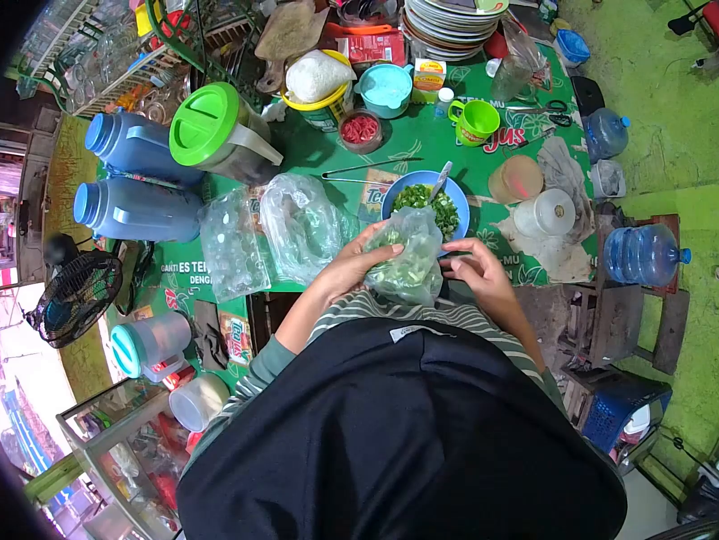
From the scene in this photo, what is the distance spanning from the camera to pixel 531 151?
1.677 ft

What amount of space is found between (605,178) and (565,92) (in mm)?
915

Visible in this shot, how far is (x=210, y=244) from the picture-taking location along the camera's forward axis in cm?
58.7

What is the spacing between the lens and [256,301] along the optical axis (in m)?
0.665

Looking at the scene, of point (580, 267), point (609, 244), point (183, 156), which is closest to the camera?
point (183, 156)

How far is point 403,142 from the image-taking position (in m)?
0.563

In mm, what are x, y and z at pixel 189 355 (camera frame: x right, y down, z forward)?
(-500, 249, 668)

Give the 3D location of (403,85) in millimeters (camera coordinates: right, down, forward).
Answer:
(82, -375, 468)

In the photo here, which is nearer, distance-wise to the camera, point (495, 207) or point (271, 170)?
point (495, 207)

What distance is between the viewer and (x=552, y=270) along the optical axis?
531mm

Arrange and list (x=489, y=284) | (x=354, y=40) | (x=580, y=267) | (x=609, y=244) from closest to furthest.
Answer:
(x=489, y=284) < (x=354, y=40) < (x=580, y=267) < (x=609, y=244)

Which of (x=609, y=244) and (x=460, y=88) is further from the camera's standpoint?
(x=609, y=244)

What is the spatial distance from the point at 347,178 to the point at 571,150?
0.575 meters

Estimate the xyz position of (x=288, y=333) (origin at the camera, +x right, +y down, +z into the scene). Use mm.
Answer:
(-99, 87, 368)

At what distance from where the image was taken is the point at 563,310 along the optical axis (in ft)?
4.144

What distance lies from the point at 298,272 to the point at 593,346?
4.479 ft

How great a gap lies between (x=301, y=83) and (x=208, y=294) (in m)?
0.537

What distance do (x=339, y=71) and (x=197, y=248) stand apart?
541mm

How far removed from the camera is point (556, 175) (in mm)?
487

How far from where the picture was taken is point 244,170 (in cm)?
55.1

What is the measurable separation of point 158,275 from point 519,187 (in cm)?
94.1

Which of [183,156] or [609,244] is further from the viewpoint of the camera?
[609,244]

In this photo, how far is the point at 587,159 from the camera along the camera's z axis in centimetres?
48.9
